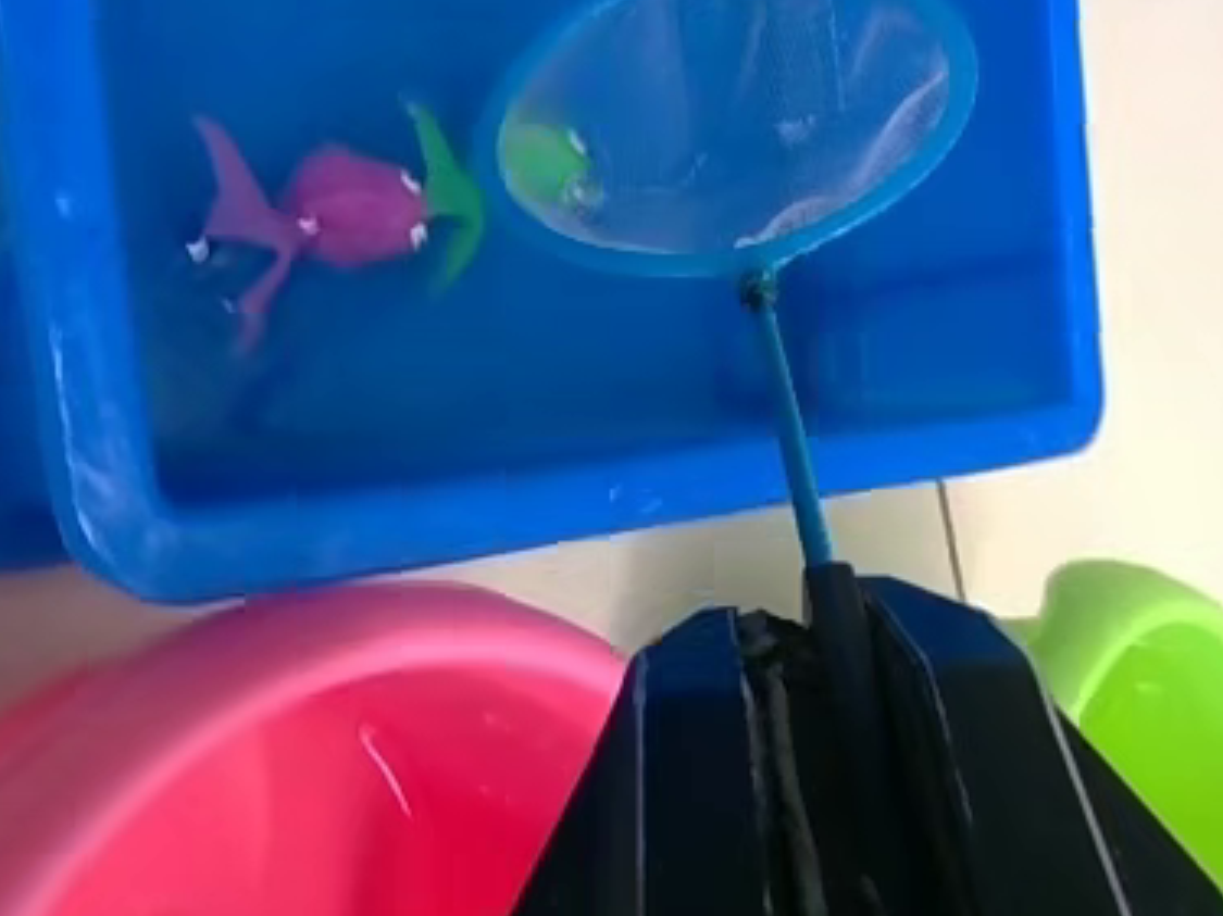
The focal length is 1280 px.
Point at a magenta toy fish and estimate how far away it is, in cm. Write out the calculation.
Location: (357, 210)
Opposite edges: (202, 234), (479, 217)
Span in the image = √((479 − 202)² + (234 − 217)²) = 278 px
Actual span ≈ 4.6 cm
Depth = focal length × actual span ÷ span in the image = 1280 × 4.6 ÷ 278 = 21.2 cm
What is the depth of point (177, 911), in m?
0.19
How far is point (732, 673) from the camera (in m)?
0.08
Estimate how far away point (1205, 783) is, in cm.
32.8
